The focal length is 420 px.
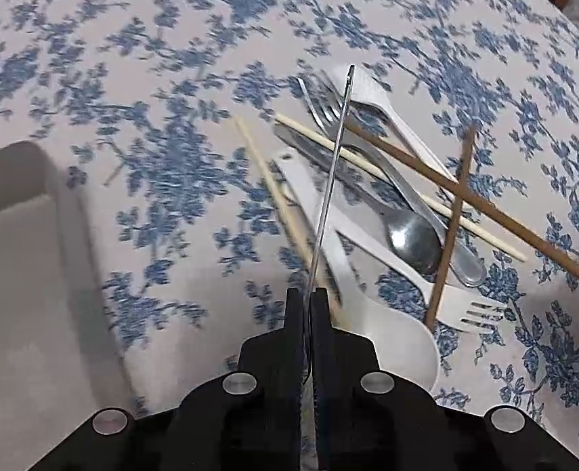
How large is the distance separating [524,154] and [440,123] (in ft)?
0.233

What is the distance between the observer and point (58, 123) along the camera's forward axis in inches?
10.81

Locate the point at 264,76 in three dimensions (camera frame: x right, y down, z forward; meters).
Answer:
(-0.020, -0.119, 0.297)

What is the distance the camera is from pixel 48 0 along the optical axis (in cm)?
35.1

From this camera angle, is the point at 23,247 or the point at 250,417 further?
the point at 23,247

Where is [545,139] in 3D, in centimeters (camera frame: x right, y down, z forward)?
(20.5, -7.3, 28.1)

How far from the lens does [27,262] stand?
0.738 feet

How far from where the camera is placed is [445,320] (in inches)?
8.70

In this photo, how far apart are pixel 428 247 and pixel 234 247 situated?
11.4 centimetres

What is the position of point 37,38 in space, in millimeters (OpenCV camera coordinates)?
(-252, -186, 322)

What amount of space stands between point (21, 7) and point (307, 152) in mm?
386

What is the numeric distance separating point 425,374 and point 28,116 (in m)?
0.332

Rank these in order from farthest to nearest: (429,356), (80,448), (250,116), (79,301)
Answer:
(250,116) > (79,301) > (429,356) > (80,448)

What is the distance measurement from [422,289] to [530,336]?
77 millimetres

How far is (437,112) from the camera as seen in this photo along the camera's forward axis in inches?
11.35

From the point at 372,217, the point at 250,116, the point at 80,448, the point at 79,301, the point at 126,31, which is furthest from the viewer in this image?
the point at 126,31

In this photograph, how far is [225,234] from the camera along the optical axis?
0.793ft

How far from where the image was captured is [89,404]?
0.194 m

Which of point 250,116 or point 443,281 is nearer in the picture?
point 443,281

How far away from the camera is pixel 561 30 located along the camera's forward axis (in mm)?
358

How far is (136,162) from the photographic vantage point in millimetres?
261

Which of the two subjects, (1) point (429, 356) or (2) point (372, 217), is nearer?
(1) point (429, 356)

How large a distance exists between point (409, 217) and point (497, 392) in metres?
0.119
